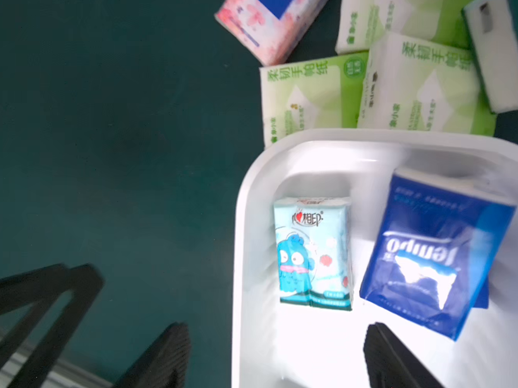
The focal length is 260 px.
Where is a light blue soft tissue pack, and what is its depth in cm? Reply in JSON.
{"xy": [313, 252], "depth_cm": 17.6}
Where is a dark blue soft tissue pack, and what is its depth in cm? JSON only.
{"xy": [429, 256], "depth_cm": 13.7}
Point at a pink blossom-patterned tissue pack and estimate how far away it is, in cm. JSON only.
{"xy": [273, 7], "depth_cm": 16.7}
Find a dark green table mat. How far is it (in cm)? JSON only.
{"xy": [91, 128], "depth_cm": 26.8}
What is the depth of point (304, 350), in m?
0.232
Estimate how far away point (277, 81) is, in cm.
17.5
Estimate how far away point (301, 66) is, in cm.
17.0
